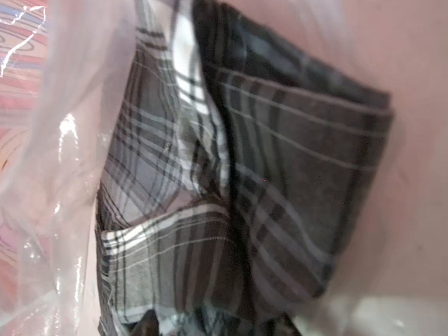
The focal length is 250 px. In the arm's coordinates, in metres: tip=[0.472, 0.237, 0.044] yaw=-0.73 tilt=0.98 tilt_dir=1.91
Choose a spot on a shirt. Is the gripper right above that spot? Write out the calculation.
Shirt: pixel (253, 187)
Where the gripper would land: (217, 324)
Offset right in the image ≈ 0.008 m
Offset up in the image ≈ 0.047 m
Image right, in the arm's axes = (cos(yaw), sin(yaw)) = (cos(-0.73), sin(-0.73)) = (0.745, -0.667)
Image up, in the arm's axes = (-sin(yaw), cos(yaw)) = (0.667, 0.745)
Move = offset right · image right + offset up · image up = 0.008 · (0.745, -0.667) + 0.047 · (0.667, 0.745) = (0.037, 0.030) m
Target = tip + move = (0.472, 0.237) + (0.037, 0.030) = (0.509, 0.267) m
Length of the move = √(0.037² + 0.030²) = 0.048 m
Lined up (within 0.02 m)? 0.048 ≥ 0.02, so no
